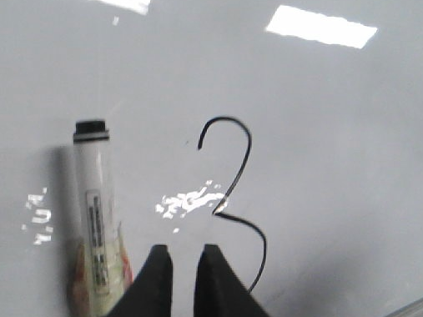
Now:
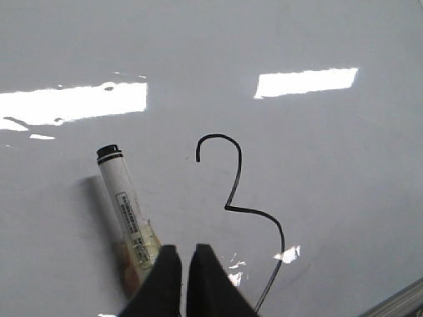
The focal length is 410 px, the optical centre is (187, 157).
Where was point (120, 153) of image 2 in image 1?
[106, 135]
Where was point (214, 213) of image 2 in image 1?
[198, 218]
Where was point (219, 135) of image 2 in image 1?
[230, 119]
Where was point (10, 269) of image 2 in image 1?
out of view
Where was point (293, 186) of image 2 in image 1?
[292, 197]
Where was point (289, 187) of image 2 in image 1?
[289, 198]
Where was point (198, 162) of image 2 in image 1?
[198, 149]
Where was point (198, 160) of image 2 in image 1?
[199, 147]
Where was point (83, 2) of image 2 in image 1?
out of view
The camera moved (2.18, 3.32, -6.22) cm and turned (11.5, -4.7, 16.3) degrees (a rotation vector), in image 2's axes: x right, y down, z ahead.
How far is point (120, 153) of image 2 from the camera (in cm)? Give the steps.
Same point in image 1: (106, 135)
Lens distortion: small
Without the rotation = (106, 135) rotated by (-11.5, 4.7, -16.3) degrees = (148, 235)
Shift in y = 235 - 153 = 82 px
Pixels from centre = 235 - 157 = 78 px
Depth = (focal length * move down - pixels from centre * move ahead) / shift = (410 * 3.32 - 78 * (-6.22)) / 82 = (1361.2 - (-485.16)) / 82 = 1846.36 / 82 = 22.5 cm
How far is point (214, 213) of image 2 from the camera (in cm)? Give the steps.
Same point in image 1: (198, 218)
Lens distortion: small
Without the rotation = (198, 218) rotated by (-11.5, 4.7, -16.3) degrees = (263, 295)
Shift in y = 295 - 213 = 82 px
Pixels from centre = 295 - 157 = 138 px
Depth = (focal length * move down - pixels from centre * move ahead) / shift = (410 * 3.32 - 138 * (-6.22)) / 82 = (1361.2 - (-858.36)) / 82 = 2219.56 / 82 = 27.1 cm
